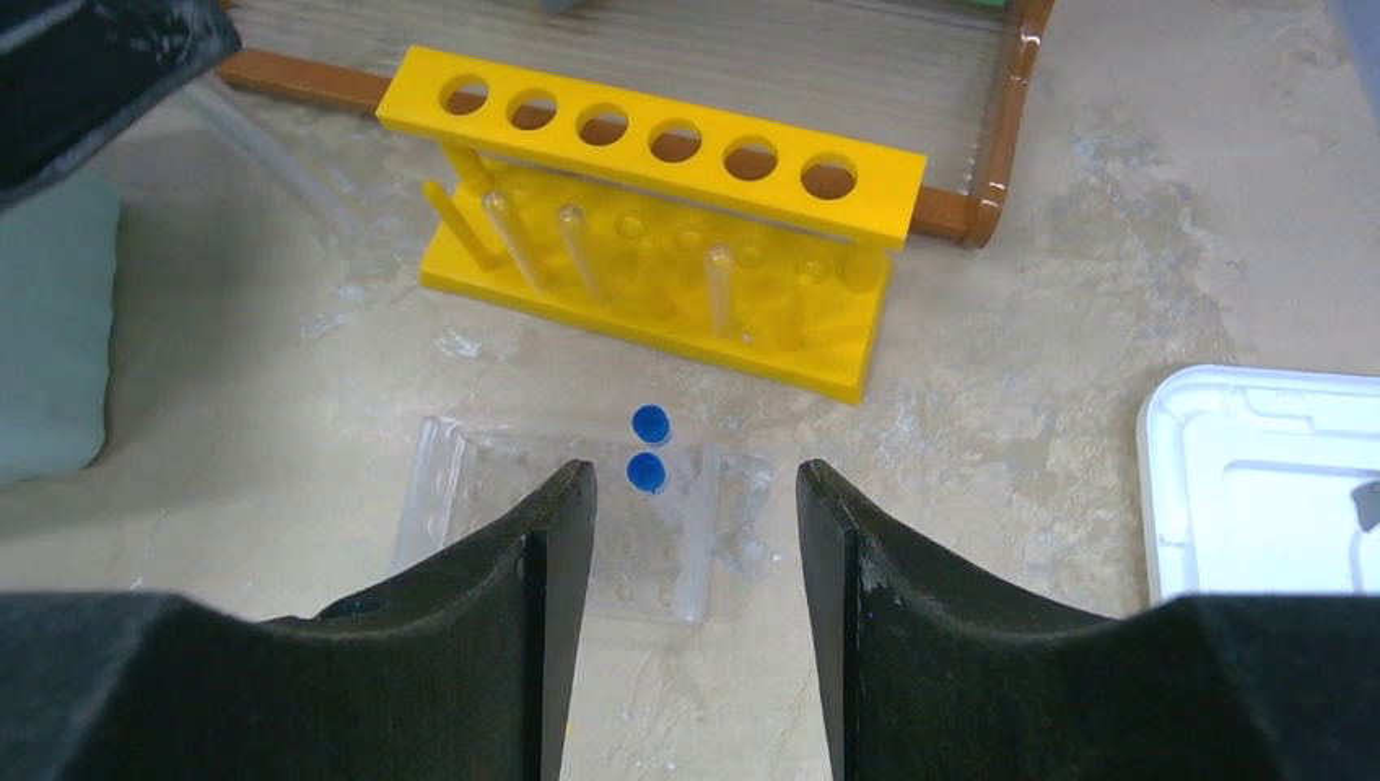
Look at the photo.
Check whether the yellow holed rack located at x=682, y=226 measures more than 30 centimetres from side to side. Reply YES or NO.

NO.

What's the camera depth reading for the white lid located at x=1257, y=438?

30.7 centimetres.

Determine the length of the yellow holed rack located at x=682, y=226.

22.3 centimetres.

